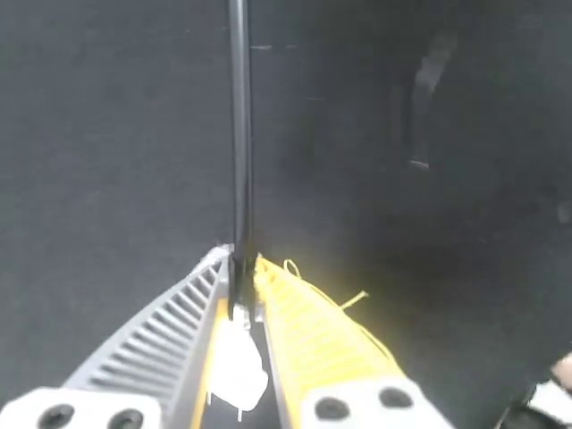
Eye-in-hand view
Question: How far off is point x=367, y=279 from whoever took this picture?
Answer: Around 22.6 centimetres

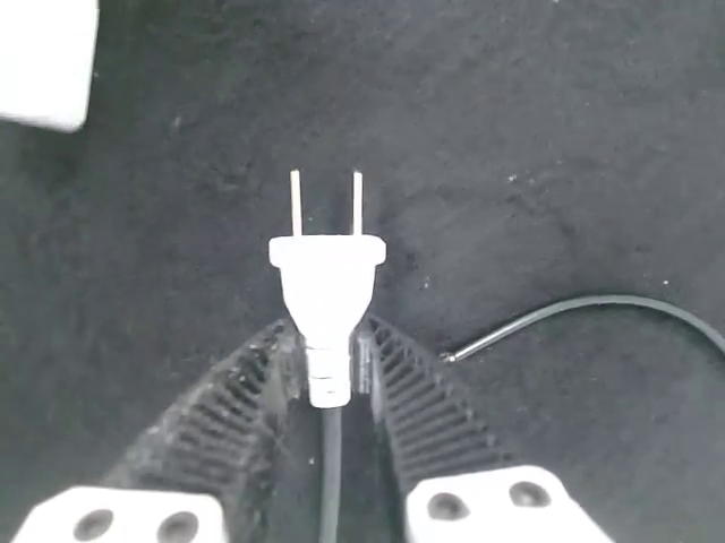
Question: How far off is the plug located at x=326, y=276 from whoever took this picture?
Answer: Around 11.1 centimetres

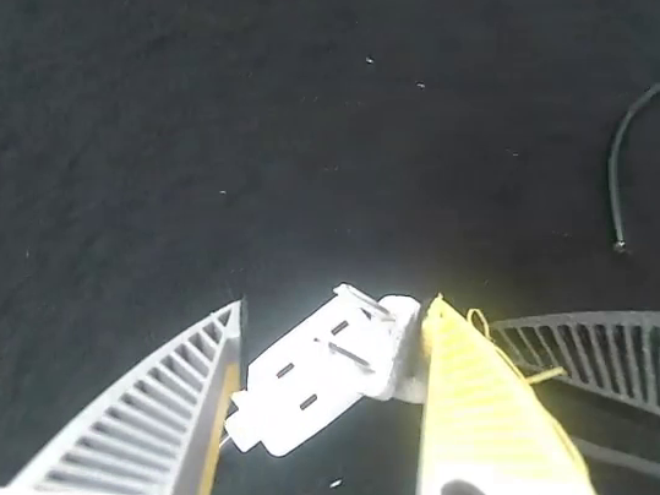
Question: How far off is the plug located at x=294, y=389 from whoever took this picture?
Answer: Around 16.6 centimetres

